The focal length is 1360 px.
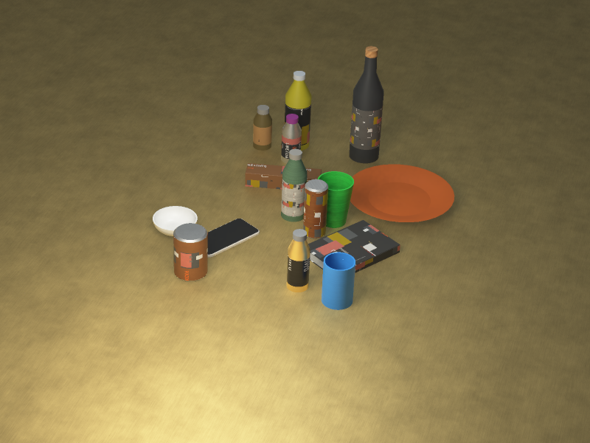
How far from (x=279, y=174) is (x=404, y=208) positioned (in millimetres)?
313

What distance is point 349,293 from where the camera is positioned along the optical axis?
2912 mm

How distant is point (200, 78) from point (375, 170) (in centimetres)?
67.6

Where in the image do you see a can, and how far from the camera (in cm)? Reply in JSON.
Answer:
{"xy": [190, 252], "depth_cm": 294.4}

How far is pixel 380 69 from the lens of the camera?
387.9cm

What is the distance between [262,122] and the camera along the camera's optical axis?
3.432 m

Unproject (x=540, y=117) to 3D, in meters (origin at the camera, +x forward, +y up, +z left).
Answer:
(3.676, 0.282, -0.662)

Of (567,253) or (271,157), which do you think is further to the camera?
(271,157)

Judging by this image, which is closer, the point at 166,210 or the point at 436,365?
the point at 436,365

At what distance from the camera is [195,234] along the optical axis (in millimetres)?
2950

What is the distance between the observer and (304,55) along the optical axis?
12.912 ft

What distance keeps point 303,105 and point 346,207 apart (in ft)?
1.211

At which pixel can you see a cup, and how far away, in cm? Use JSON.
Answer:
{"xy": [338, 197], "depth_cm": 313.0}

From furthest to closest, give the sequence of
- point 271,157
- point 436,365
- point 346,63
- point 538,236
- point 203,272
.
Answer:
point 346,63
point 271,157
point 538,236
point 203,272
point 436,365

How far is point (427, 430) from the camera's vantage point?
2.615m

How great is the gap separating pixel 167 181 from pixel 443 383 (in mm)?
953

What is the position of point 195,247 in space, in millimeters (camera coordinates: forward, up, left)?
(2941, -57, 214)

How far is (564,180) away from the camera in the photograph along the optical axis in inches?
134.06

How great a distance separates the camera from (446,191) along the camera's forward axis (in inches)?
130.23
